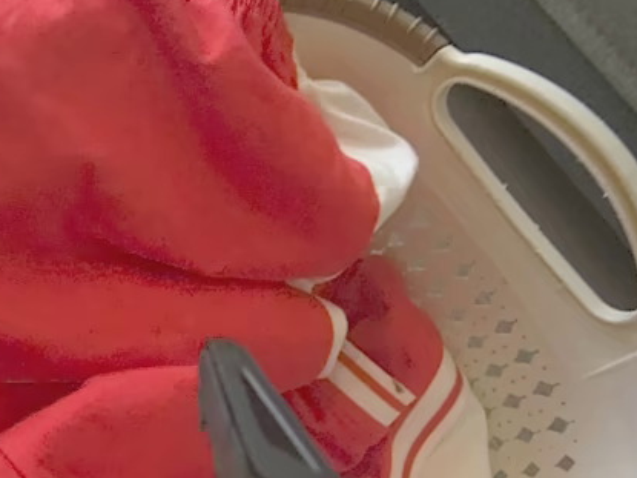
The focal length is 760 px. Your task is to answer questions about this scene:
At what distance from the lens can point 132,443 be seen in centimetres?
19.9

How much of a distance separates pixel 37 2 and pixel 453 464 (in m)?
0.233

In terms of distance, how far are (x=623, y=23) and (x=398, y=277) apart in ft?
0.451

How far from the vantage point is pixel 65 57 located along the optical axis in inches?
8.55

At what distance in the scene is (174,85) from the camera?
230 mm

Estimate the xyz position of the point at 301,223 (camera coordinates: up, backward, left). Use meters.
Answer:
(0.005, -0.248, 0.006)

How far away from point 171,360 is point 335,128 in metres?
0.103

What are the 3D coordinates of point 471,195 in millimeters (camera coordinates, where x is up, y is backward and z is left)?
(15, -292, -50)

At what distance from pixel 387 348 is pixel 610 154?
0.341ft

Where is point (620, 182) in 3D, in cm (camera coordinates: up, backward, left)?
(1.6, -25.7, -8.4)

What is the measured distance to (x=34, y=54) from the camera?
213 millimetres

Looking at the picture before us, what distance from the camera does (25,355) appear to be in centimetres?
21.6

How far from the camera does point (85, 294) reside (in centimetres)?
22.8

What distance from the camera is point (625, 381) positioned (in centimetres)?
27.5

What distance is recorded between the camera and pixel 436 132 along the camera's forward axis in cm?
29.0

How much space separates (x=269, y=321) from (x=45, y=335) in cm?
7.4

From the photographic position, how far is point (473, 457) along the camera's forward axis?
0.321m
